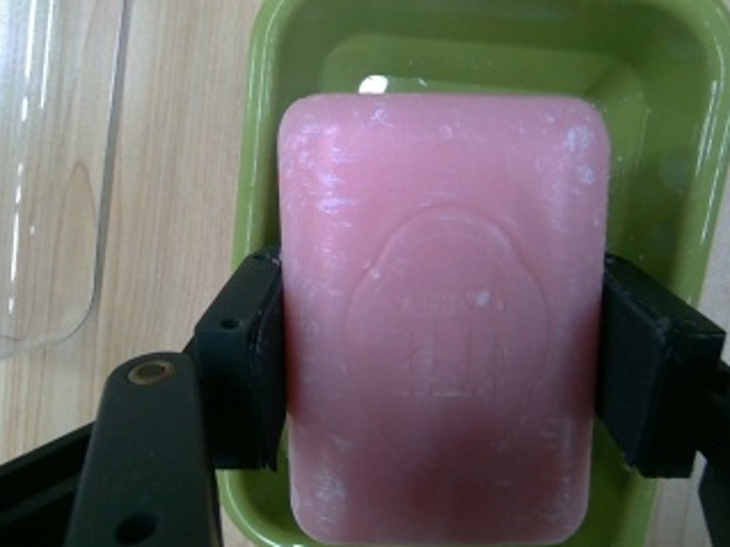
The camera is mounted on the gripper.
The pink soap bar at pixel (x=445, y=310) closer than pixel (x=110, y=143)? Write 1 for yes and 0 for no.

1

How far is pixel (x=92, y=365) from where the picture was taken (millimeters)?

Approx. 159 millimeters.

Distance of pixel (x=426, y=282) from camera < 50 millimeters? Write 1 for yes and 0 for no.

0

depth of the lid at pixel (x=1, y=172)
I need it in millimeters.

Approx. 157 millimeters.

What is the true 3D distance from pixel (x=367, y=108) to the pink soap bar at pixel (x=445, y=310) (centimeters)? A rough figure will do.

Approx. 3 centimeters.

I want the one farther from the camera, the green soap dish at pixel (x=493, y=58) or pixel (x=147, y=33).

Pixel (x=147, y=33).

